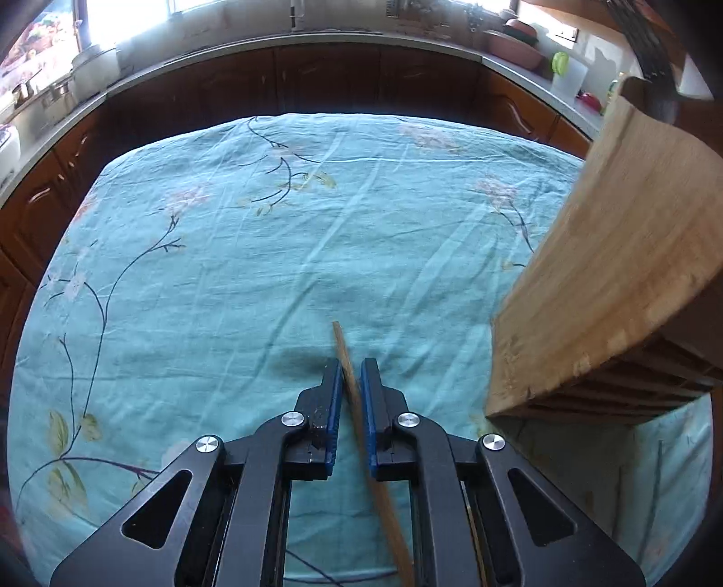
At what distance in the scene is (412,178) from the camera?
19.9cm

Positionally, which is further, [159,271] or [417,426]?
[159,271]

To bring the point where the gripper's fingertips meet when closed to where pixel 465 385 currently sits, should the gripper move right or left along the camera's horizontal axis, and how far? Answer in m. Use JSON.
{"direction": "right", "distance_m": 0.057}

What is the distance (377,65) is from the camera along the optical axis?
0.68 m

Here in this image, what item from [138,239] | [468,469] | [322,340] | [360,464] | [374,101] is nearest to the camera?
[468,469]

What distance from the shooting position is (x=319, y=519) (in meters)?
0.09

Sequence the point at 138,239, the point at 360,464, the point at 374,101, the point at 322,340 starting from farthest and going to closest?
the point at 374,101 > the point at 138,239 > the point at 322,340 > the point at 360,464

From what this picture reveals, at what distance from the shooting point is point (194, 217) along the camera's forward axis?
17.3cm

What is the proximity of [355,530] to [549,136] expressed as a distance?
0.78 m

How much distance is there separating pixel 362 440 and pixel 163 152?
327 millimetres

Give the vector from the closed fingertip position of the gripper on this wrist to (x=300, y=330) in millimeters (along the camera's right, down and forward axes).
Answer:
(-23, -18, 3)

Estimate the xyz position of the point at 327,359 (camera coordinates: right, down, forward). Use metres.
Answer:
(-0.009, 0.029, 0.126)

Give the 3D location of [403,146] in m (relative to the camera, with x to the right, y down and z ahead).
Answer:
(0.050, -0.136, 0.224)

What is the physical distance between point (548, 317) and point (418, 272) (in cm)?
8.1

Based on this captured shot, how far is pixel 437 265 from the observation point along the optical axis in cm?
15.7

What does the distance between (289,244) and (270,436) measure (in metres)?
0.12

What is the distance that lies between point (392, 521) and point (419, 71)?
106.9 centimetres

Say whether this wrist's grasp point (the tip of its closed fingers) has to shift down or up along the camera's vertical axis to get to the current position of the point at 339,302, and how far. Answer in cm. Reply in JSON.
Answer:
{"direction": "up", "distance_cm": 3.2}

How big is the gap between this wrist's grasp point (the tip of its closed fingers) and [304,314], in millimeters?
34

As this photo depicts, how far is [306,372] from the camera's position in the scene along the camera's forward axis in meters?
0.12

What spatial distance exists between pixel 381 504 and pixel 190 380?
4.10 inches

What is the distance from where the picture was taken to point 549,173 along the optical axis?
0.23 meters

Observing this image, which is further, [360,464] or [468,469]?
[360,464]

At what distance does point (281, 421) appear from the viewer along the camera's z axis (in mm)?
78

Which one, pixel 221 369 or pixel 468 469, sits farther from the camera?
pixel 221 369

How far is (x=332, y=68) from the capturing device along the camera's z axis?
2.256ft

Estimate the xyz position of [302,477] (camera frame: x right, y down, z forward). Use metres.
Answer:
(-0.013, 0.053, 0.068)
